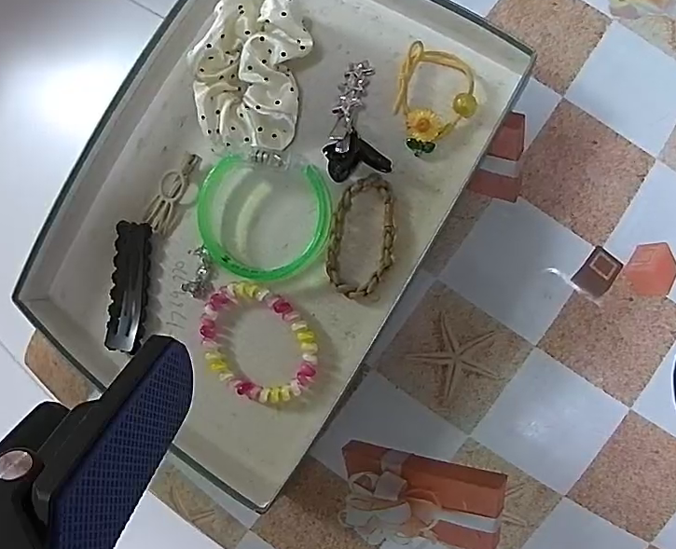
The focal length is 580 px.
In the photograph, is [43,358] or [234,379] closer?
[234,379]

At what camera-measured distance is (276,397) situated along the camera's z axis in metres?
0.319

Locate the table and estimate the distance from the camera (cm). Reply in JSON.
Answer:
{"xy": [634, 140], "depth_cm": 29.1}

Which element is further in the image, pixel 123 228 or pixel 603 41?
pixel 123 228

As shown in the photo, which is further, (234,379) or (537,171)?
(234,379)

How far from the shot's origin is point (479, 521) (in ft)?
0.994

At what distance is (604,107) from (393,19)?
0.457 ft

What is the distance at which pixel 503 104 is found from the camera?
0.308 meters

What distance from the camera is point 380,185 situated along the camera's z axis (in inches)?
12.36

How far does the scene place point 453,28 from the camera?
303 millimetres

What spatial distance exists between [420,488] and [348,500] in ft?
0.139

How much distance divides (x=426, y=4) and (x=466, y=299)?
0.169 metres

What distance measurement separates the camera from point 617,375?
0.289 metres

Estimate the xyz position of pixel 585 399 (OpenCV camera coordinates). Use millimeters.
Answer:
(133, 73, 293)

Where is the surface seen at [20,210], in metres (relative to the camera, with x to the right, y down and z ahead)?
(-0.675, -0.105, 1.075)

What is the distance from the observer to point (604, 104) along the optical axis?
0.971 feet

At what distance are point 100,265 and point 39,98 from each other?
93.7 cm

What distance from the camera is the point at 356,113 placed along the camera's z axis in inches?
12.77
